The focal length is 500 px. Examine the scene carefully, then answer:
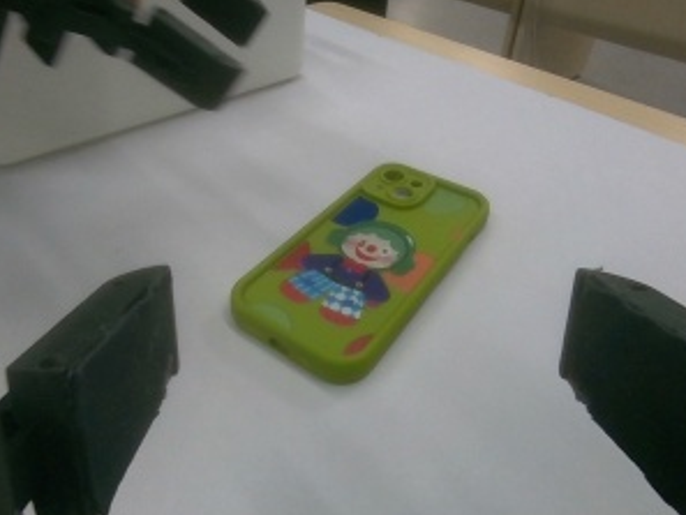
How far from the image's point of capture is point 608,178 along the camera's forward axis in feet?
1.091

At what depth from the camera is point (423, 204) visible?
0.289 m

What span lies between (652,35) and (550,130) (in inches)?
53.58

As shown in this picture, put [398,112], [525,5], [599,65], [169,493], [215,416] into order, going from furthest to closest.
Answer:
[599,65] → [525,5] → [398,112] → [215,416] → [169,493]

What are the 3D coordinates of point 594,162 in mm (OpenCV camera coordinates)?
(171, -64, 347)

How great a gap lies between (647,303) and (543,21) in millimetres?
1807

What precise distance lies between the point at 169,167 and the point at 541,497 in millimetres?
280

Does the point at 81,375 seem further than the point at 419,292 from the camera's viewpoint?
No

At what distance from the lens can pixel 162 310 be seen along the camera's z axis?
88 millimetres

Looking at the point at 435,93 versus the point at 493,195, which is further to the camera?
the point at 435,93

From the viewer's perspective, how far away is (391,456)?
18.8 centimetres

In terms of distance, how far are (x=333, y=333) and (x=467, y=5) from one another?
2471mm

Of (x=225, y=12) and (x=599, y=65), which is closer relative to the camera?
(x=225, y=12)

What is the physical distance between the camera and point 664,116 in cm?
44.7

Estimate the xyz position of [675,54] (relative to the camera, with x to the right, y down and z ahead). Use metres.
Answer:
(0.910, -0.557, 1.406)

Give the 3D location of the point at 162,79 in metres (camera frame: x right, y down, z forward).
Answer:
(-0.072, -0.071, 0.198)

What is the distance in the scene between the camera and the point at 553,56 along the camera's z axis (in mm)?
1878

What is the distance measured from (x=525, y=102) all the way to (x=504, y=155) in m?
0.091

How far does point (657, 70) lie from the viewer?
2.157 meters

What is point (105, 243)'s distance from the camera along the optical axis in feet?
0.892

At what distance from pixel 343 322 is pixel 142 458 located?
0.096 metres

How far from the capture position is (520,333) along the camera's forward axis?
0.234 metres

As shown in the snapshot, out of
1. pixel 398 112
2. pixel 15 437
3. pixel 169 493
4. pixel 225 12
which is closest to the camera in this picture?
pixel 15 437
